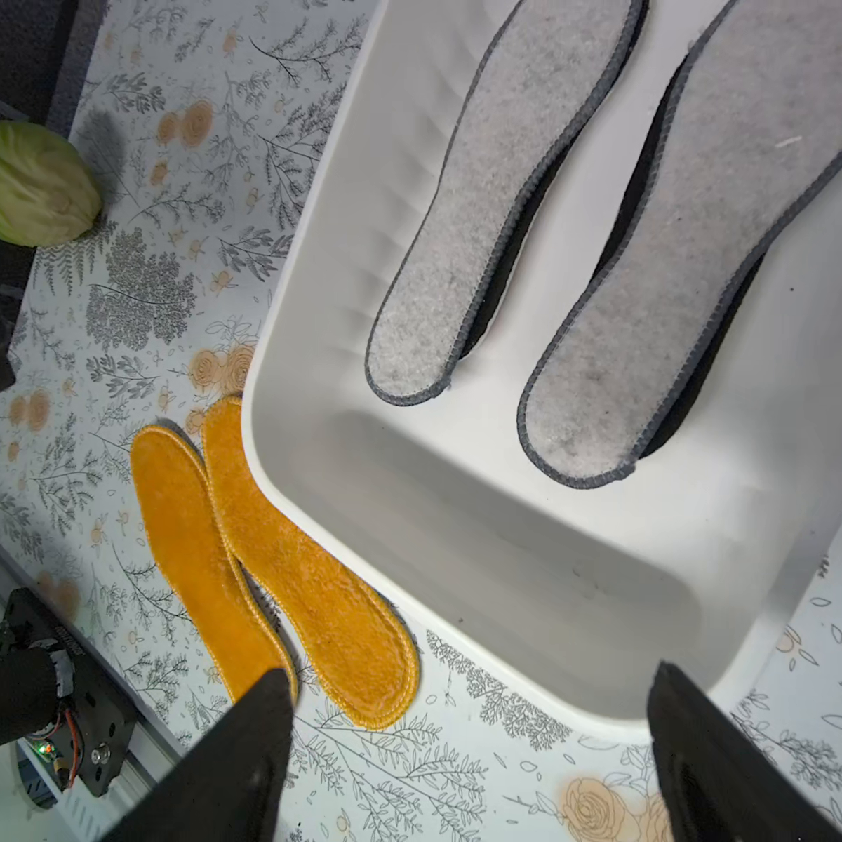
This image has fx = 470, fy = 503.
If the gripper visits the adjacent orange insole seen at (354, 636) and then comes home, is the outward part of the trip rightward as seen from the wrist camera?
no
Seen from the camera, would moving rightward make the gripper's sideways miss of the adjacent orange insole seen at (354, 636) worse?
yes
